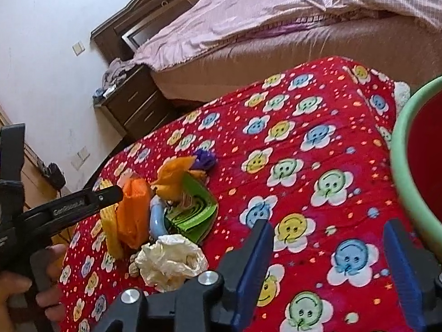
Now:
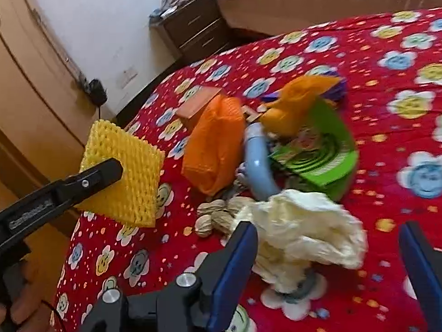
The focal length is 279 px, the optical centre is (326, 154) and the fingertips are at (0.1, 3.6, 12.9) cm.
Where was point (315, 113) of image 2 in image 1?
[186, 182]
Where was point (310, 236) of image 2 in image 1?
[172, 260]
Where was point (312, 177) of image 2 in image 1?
[183, 226]
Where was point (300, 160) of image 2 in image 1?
[181, 216]
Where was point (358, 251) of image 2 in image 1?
[201, 267]
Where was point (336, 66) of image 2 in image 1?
[215, 139]
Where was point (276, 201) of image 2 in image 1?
[158, 243]
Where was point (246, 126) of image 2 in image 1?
[151, 198]
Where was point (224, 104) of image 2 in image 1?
[134, 185]
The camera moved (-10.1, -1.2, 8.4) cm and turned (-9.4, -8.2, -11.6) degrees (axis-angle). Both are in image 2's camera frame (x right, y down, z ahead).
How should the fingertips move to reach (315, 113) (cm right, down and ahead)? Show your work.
Match in image 1: (186, 182)
Lens distortion: too large to triangulate
Depth: about 20.3 cm
Right of the camera = (x - centre x) * depth / focal length = (315 - 326) * 20.3 / 279 = -0.8 cm
Down from the camera = (y - centre y) * depth / focal length = (113 - 154) * 20.3 / 279 = -3.0 cm
From the fingertips = (right, down, depth) - fingertips = (-0.8, -3.0, 20.3) - (0.1, 3.6, 12.9) = (-0.9, -6.6, 7.4) cm
Between the fingers? no
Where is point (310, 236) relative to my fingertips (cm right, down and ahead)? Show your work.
Match in image 1: (172, 260)
Lens distortion: too large to triangulate
Depth: about 13.8 cm
Right of the camera = (x - centre x) * depth / focal length = (310 - 326) * 13.8 / 279 = -0.8 cm
Down from the camera = (y - centre y) * depth / focal length = (236 - 154) * 13.8 / 279 = 4.1 cm
From the fingertips = (right, down, depth) - fingertips = (-0.8, 4.1, 13.8) - (0.1, 3.6, 12.9) = (-0.9, 0.5, 0.9) cm
Between the fingers? maybe
